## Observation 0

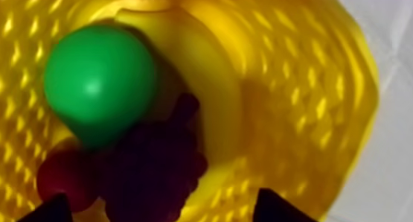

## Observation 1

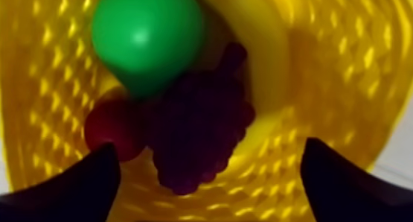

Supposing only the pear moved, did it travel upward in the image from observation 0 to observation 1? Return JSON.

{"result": "yes"}

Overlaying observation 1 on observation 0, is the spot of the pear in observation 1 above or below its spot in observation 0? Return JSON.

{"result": "above"}

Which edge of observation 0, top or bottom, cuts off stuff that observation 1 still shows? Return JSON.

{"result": "bottom"}

